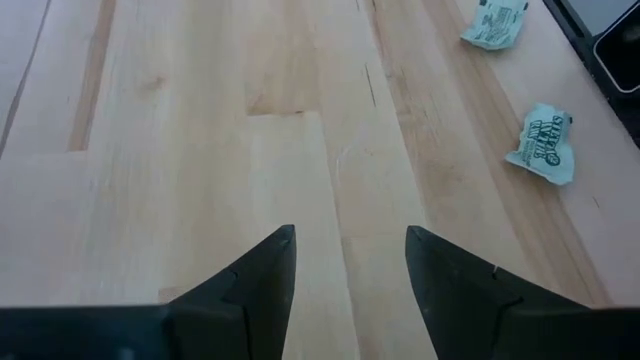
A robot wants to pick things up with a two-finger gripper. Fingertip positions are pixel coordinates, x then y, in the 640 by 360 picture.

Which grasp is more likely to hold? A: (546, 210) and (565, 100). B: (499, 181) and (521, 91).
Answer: A

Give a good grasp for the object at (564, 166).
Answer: [[534, 196], [553, 102]]

